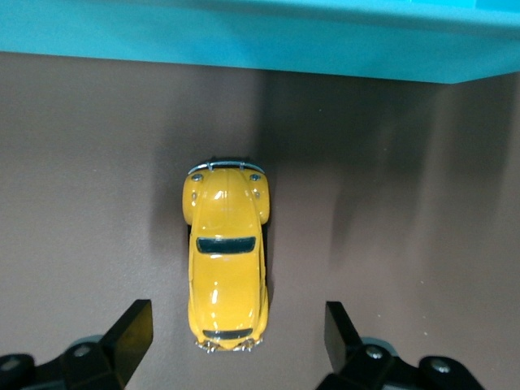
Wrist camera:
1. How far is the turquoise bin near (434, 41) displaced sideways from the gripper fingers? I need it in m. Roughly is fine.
0.08 m right
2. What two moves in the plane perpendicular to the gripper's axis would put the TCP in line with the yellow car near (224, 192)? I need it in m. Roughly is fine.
0.01 m left and 0.06 m up
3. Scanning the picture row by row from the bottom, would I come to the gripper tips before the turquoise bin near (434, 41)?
Yes
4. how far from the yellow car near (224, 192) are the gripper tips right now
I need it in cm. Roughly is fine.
Around 6 cm
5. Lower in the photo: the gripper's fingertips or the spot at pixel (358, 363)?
The spot at pixel (358, 363)
